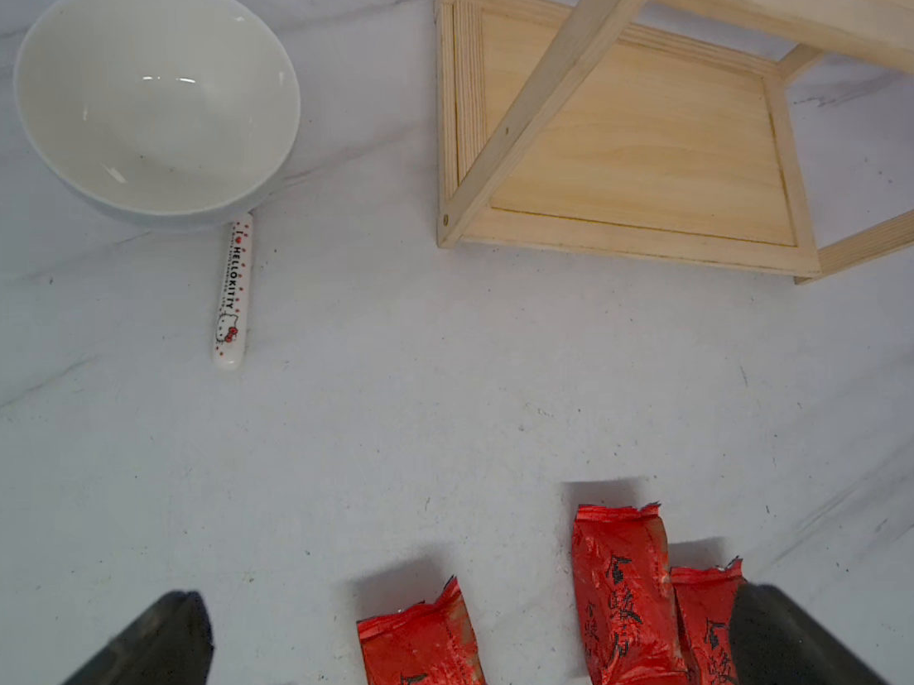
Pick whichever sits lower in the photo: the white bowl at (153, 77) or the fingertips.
In the photo, the fingertips appear lower than the white bowl at (153, 77).
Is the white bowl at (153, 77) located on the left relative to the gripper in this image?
Yes.
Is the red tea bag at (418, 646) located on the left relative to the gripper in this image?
Yes.
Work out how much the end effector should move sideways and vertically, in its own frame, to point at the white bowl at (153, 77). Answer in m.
The alignment correction needed for the white bowl at (153, 77) in gripper coordinates is 0.160 m left and 0.051 m up.
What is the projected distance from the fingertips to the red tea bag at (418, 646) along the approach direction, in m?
About 0.105 m along the axis.
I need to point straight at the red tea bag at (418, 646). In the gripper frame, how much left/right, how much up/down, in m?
Move the gripper 0.017 m left and 0.173 m down.
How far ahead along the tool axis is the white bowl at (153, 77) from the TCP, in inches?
10.0 in along the approach axis.
